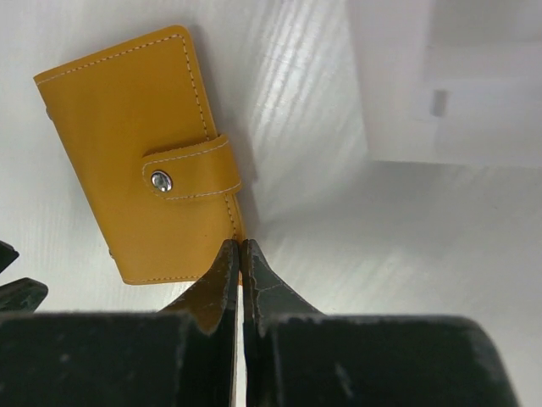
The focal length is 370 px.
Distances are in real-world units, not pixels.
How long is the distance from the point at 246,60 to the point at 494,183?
0.09 metres

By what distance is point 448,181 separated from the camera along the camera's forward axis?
123 millimetres

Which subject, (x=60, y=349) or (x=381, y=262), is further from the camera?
(x=381, y=262)

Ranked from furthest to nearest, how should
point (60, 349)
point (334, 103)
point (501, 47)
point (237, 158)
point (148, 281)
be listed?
point (148, 281), point (237, 158), point (334, 103), point (501, 47), point (60, 349)

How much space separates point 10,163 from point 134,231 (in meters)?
0.10

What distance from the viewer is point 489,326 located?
0.14 m

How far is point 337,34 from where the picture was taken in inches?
4.57

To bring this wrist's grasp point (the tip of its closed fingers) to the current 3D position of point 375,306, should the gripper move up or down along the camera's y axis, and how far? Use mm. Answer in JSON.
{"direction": "down", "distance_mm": 25}

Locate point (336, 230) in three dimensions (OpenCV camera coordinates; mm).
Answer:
(25, 10, 144)

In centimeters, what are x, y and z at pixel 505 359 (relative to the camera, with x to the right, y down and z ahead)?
(8.7, 5.8, 14.2)

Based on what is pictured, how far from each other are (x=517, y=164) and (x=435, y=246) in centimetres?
3.6

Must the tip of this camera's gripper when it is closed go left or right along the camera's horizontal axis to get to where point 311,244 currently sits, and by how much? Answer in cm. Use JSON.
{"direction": "right", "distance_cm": 2.9}

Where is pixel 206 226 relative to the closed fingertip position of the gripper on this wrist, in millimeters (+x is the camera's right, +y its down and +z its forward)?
(-15, -8, 3)

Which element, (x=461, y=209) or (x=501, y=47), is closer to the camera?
(x=501, y=47)

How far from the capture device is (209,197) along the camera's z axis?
0.14 m

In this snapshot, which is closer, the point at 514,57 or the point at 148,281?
the point at 514,57

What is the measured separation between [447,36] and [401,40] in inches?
0.47

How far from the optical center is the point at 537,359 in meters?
0.14

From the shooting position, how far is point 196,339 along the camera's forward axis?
40 millimetres

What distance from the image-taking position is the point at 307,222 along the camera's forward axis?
147 millimetres

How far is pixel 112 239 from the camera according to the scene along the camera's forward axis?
0.565ft

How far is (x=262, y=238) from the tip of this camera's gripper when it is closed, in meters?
0.01

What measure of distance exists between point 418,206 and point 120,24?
0.13 m

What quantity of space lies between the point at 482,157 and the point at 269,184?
0.236ft

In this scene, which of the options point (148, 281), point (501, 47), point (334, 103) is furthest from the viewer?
point (148, 281)

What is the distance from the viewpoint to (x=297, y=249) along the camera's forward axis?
0.504ft

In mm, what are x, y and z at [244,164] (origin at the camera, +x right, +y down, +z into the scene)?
(-11, -15, 146)
